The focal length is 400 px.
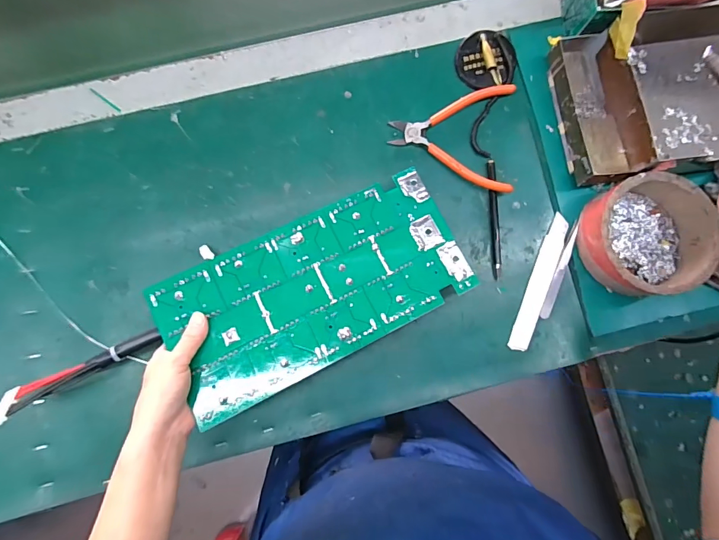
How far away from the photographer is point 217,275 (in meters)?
0.39

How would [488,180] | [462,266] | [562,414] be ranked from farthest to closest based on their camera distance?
[562,414]
[488,180]
[462,266]

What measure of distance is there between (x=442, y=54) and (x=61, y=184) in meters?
0.45

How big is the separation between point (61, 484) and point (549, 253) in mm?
572

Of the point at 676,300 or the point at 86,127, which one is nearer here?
the point at 676,300

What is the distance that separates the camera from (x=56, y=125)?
467 millimetres

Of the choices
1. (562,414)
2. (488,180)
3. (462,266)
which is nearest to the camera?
(462,266)

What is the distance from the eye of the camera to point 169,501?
0.34 metres

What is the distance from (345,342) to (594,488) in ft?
3.40

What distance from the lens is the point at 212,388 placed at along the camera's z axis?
373 millimetres

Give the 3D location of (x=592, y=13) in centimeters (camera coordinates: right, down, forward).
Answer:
(24.5, -26.9, 40.1)

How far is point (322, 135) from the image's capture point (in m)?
0.46

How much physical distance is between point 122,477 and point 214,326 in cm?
13.0

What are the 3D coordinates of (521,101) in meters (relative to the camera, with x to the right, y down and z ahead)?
(0.188, -0.195, 0.450)

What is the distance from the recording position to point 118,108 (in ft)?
1.53

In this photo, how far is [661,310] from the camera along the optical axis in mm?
426

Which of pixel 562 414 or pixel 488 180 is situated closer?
pixel 488 180

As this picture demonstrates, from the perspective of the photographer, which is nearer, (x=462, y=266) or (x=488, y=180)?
(x=462, y=266)

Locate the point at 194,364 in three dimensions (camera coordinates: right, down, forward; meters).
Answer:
(-0.147, 0.084, 0.375)

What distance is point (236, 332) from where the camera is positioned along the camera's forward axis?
1.252ft

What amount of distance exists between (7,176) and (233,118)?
254mm

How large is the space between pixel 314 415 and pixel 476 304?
0.21m

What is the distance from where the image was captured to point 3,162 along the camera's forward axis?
1.519ft
